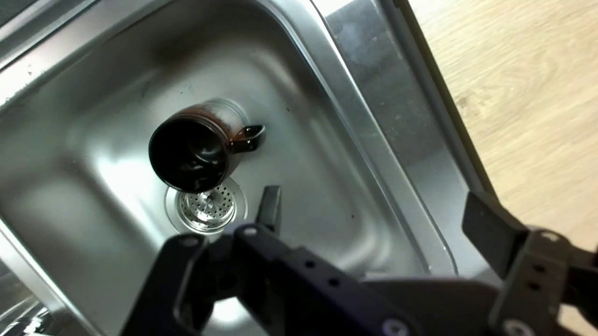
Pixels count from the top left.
Next: the dark brown mug at (x=219, y=119) or the point at (x=269, y=205), which is closer to the camera? Answer: point at (x=269, y=205)
What's the z-distance of the steel basin at (x=290, y=168) from the camera in inches? Answer: 19
From the camera, how far is the point at (x=55, y=265) in inches? Answer: 15
Which would the camera see as farther away: the point at (x=40, y=157) or the point at (x=536, y=251)? Answer: point at (x=40, y=157)
How far off is the point at (x=51, y=220) from whoever took this picture in inches? Answer: 16
If you stretched a string from the steel basin at (x=290, y=168) straight to the point at (x=40, y=157), how long would it be in inches? Answer: 12
